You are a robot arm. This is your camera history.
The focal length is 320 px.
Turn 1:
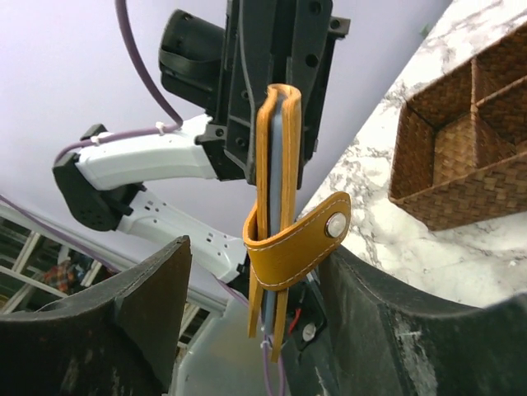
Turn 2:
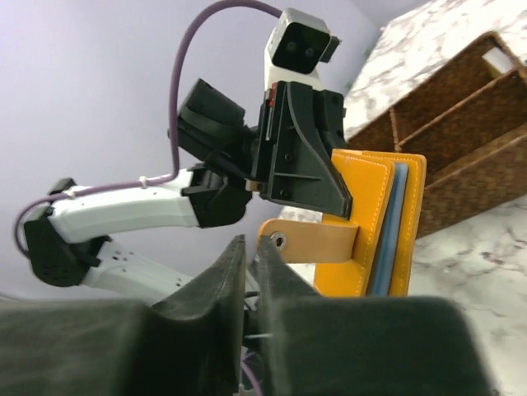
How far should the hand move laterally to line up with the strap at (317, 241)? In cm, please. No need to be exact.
right by 3 centimetres
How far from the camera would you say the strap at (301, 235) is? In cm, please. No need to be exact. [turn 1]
around 11 centimetres
